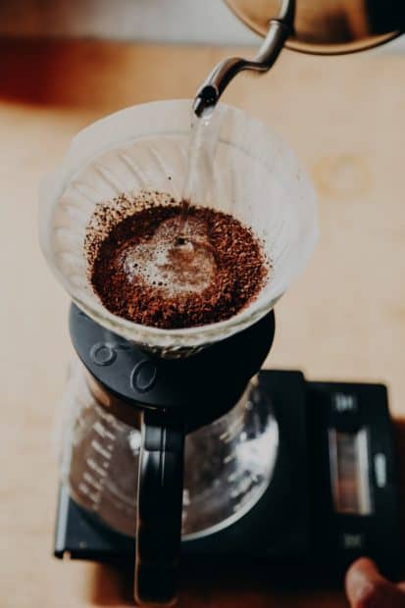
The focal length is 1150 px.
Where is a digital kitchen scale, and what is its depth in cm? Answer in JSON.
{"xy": [301, 488], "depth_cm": 60.3}
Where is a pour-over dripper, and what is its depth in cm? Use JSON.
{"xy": [164, 167], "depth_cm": 50.8}
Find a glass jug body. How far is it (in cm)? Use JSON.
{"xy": [208, 459], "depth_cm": 61.8}
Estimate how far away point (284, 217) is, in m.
0.485
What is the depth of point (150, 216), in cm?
49.6
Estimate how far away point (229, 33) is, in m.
0.805
